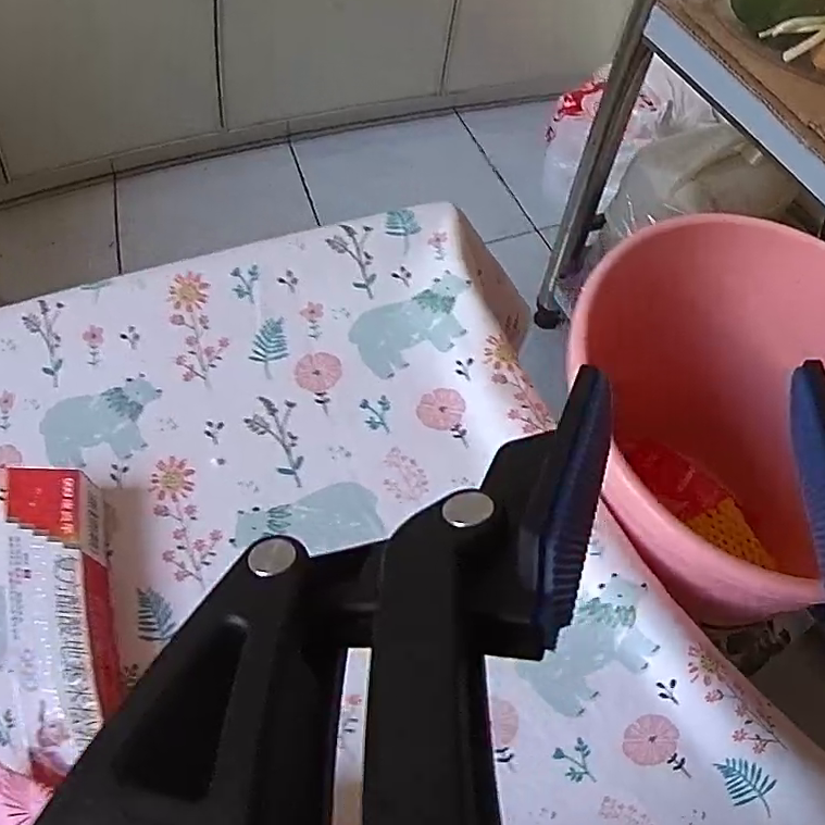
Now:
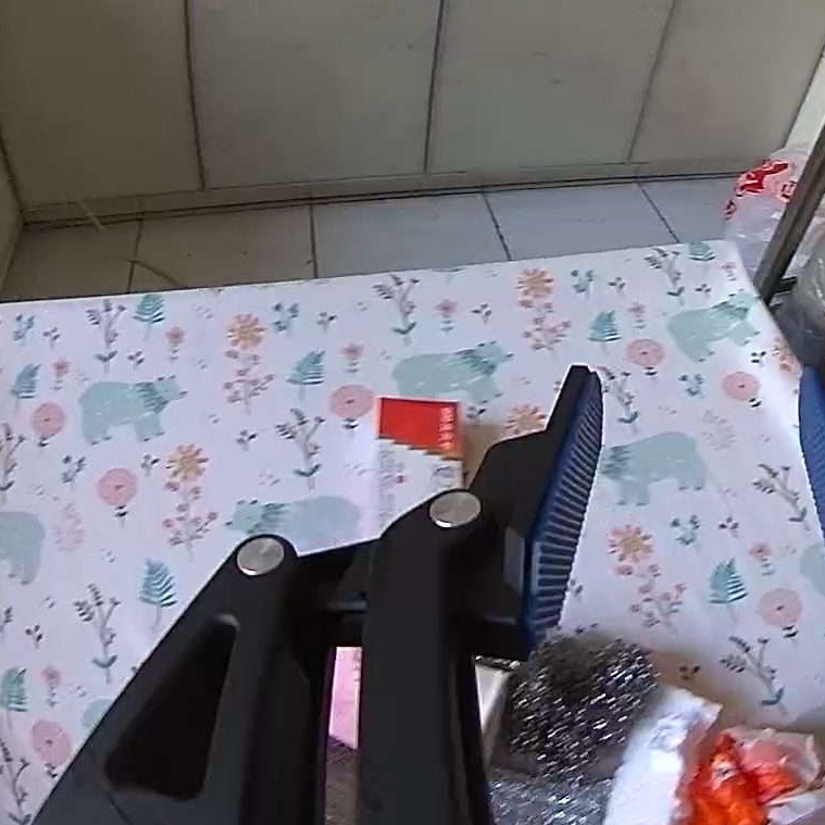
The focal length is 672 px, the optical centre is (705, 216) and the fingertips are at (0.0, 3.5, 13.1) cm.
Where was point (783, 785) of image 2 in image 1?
out of view
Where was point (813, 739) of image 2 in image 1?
out of view
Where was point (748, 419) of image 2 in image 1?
[447, 456]
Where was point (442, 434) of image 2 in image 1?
[63, 513]
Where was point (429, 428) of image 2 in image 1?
[52, 506]
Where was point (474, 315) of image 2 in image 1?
[122, 342]
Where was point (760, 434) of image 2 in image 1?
[461, 477]
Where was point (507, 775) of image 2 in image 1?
out of view
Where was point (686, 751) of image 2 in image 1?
out of view
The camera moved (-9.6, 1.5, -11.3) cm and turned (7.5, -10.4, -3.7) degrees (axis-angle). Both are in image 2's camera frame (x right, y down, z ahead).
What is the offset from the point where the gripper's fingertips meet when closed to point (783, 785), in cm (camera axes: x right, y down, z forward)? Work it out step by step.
Match in image 1: out of view, so can't triangulate
Depth ≈ 18.0 cm
Right of the camera ≈ 2.9 cm
Down from the camera ≈ 21.0 cm
Offset = (right, down, depth) − fingertips = (2.9, 21.0, 18.0) − (0.0, 3.5, 13.1) = (2.9, 17.5, 4.9) cm
Between the fingers? no
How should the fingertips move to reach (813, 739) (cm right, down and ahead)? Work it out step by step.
Match in image 1: out of view, so can't triangulate
Depth ≈ 20.8 cm
Right of the camera ≈ 4.4 cm
Down from the camera ≈ 21.1 cm
Offset = (right, down, depth) − fingertips = (4.4, 21.1, 20.8) − (0.0, 3.5, 13.1) = (4.4, 17.6, 7.7) cm
Between the fingers? no
